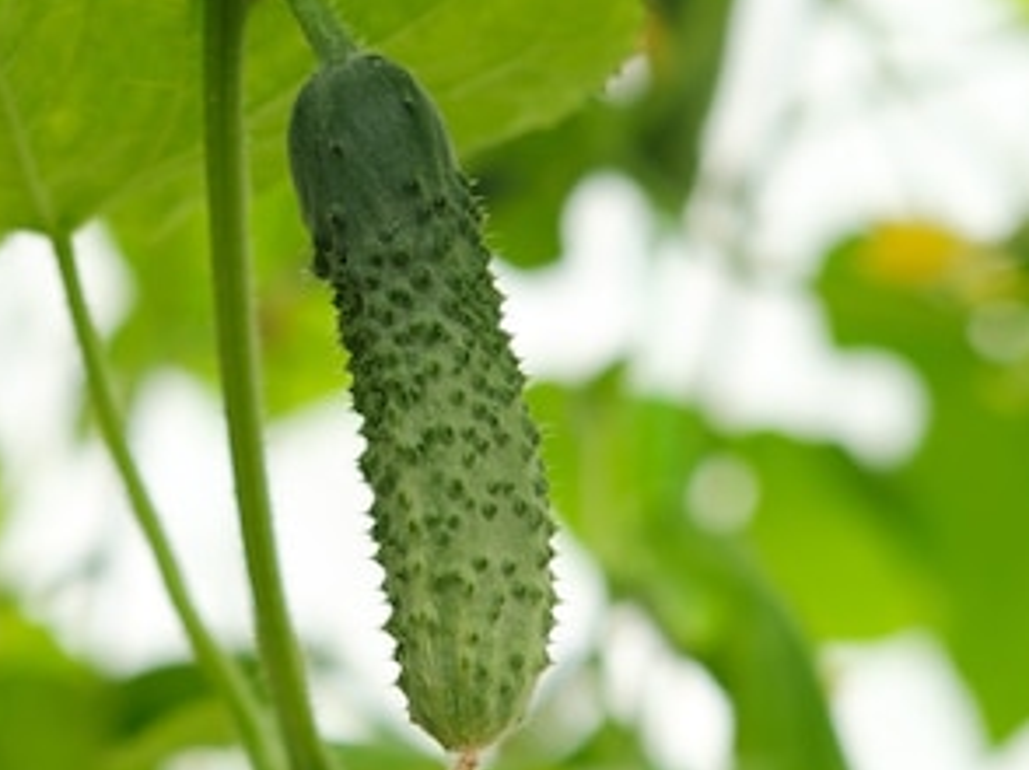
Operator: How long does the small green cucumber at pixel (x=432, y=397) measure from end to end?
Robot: 8.4 centimetres
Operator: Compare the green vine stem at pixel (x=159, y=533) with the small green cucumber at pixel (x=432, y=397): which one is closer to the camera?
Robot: the small green cucumber
